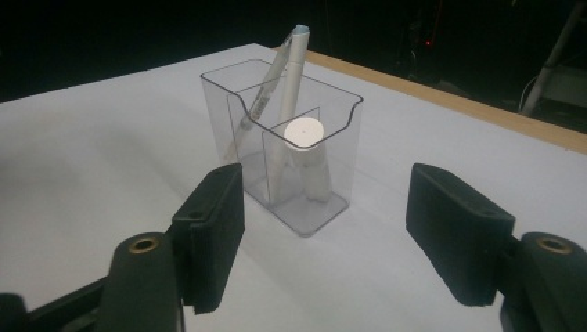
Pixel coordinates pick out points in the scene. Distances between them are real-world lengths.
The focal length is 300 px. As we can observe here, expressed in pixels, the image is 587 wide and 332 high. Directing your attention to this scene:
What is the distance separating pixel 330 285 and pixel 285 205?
2.59 inches

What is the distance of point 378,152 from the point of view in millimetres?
334

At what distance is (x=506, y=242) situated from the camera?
0.065m

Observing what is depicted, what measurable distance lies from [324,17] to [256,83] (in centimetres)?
127.6

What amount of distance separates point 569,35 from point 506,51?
12.13 inches

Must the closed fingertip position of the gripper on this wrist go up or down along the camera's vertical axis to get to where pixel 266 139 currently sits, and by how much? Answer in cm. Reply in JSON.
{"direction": "up", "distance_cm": 2.5}

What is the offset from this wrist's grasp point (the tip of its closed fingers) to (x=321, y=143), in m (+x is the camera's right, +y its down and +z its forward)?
(0.009, -0.021, 0.080)

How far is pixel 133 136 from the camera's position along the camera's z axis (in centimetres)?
37.0

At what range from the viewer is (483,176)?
0.298 metres

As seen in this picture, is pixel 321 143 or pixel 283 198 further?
pixel 283 198

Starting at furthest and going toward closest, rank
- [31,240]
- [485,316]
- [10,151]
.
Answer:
[10,151], [31,240], [485,316]

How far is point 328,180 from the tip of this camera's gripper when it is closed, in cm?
11.1

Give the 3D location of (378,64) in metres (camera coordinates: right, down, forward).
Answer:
(0.495, -0.591, 1.746)

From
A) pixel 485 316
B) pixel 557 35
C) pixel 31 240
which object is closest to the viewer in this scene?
pixel 485 316

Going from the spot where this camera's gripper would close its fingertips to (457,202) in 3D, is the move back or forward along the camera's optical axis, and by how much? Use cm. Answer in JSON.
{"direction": "back", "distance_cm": 4.0}

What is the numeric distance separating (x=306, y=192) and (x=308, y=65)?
417mm

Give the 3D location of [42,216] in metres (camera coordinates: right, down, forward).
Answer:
(-0.220, 0.045, 0.262)

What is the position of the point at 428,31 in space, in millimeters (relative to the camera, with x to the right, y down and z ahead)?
(882, -881, 1956)

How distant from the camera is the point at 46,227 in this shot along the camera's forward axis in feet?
0.825

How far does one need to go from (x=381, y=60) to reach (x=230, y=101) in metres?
1.711

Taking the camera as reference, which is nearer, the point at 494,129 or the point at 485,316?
the point at 485,316

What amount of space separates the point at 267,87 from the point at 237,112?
0.042 m

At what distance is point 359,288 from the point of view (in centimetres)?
20.4

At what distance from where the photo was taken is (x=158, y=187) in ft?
0.958

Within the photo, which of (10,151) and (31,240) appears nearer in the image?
(31,240)

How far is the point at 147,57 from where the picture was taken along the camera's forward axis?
0.731 meters

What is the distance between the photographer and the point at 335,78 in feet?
1.691
